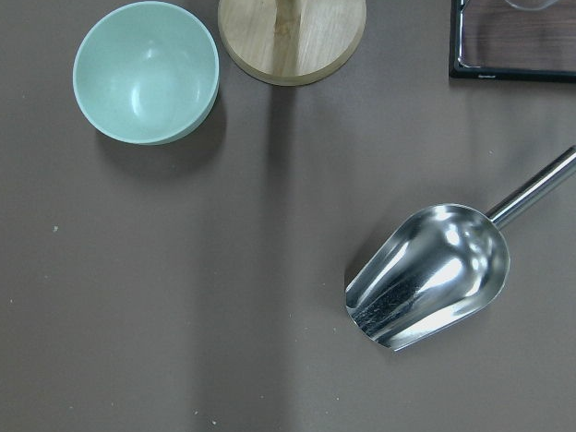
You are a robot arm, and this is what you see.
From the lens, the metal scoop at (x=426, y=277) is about 382 millimetres away.
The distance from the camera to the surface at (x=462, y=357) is 392 millimetres.
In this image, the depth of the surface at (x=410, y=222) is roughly 375 millimetres.
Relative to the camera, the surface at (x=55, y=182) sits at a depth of 438 millimetres.
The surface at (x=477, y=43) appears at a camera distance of 417 millimetres.
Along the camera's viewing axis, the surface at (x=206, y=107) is 383 millimetres out.
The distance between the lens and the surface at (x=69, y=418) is 411 millimetres.
